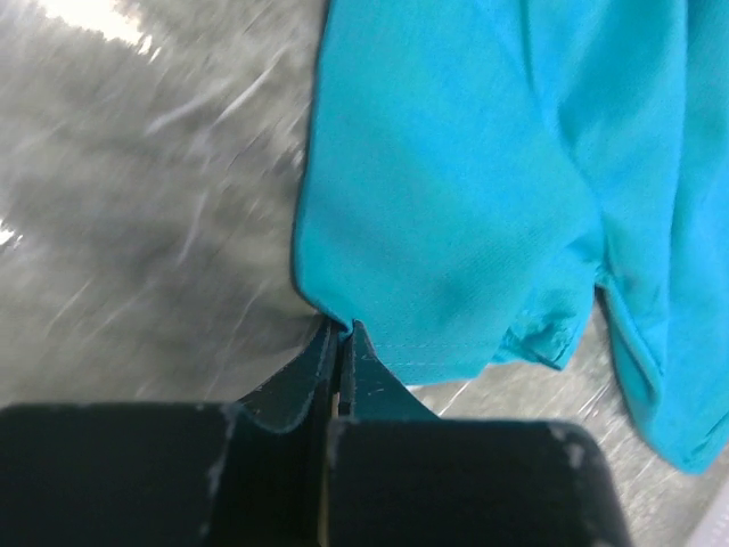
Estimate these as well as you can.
Question: Depth estimate for the spot at <621, 336>, please.
Answer: around 24.6 centimetres

Question: Depth estimate for the spot at <721, 243>, please.
Answer: around 26.8 centimetres

Question: Depth estimate for the spot at <112, 321>, please.
Answer: around 11.6 centimetres

Question: Depth estimate for the spot at <138, 341>, please.
Answer: around 12.1 centimetres

Question: Depth estimate for the spot at <668, 27>, please.
Answer: around 16.1 centimetres

Question: Depth estimate for the spot at <173, 360>, please.
Answer: around 12.8 centimetres

